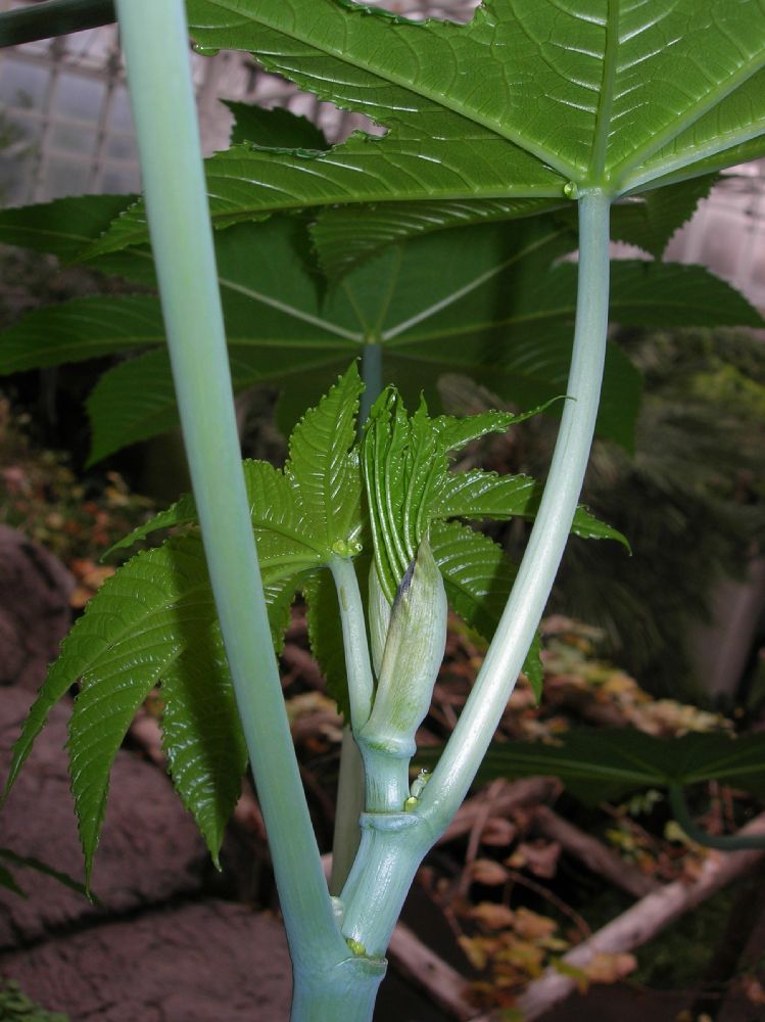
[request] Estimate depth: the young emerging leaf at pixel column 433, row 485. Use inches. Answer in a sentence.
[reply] The young emerging leaf at pixel column 433, row 485 lies at roughly 14.1in from the camera.
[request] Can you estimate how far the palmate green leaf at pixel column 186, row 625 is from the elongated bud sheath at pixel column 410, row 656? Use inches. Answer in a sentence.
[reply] The distance separating the elongated bud sheath at pixel column 410, row 656 and the palmate green leaf at pixel column 186, row 625 is roughly 4.2in.
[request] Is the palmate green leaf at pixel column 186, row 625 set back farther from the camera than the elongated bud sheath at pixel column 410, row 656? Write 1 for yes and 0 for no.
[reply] 1
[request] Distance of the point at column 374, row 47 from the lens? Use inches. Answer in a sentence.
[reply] By my estimate, the point at column 374, row 47 is 14.8in from the camera.
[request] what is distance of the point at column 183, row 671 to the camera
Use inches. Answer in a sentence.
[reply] By my estimate, the point at column 183, row 671 is 16.3in from the camera.
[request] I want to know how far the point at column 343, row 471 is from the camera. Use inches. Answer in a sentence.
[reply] Along the camera's viewing axis, the point at column 343, row 471 is 15.9in out.
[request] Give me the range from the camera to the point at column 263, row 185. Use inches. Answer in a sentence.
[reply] In camera coordinates, the point at column 263, row 185 has a depth of 16.9in.
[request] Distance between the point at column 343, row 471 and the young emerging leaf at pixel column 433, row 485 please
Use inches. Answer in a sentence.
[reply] A string stretched from the point at column 343, row 471 to the young emerging leaf at pixel column 433, row 485 would measure 2.0in.
